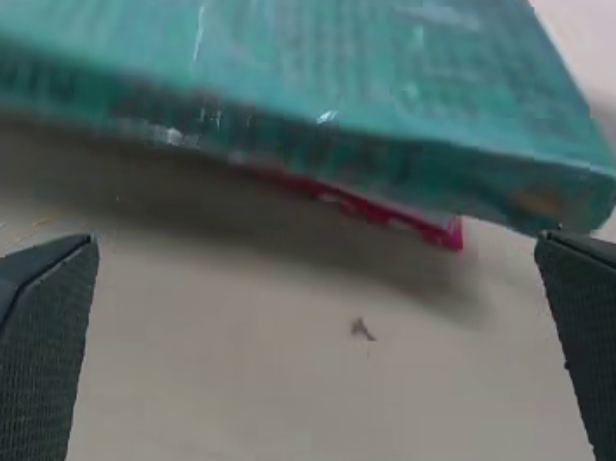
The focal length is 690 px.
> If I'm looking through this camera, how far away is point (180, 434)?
Close to 13.7 centimetres.
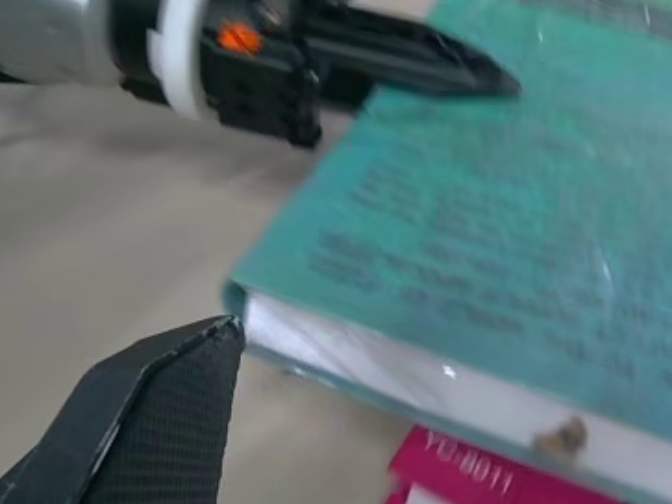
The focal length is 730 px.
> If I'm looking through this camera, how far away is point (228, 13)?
Close to 24.4 centimetres.
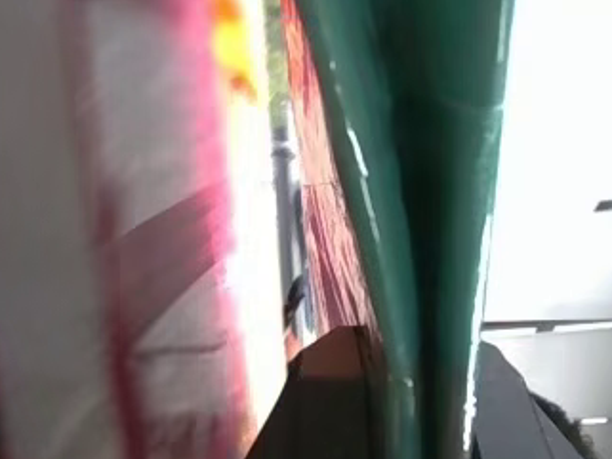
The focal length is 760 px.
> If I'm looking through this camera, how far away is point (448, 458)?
Close to 6.2 centimetres.
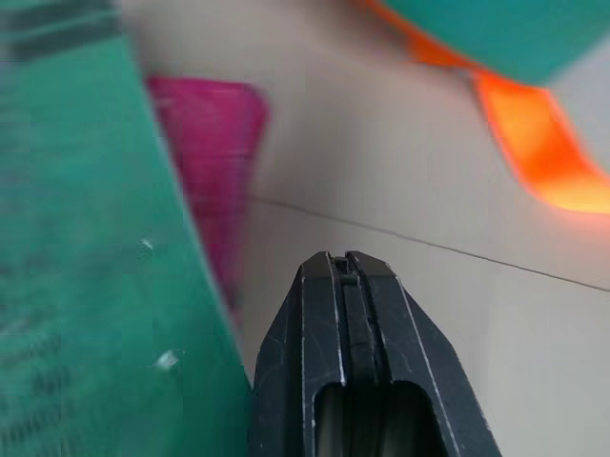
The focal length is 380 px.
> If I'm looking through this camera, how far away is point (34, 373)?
Close to 7.8 centimetres.
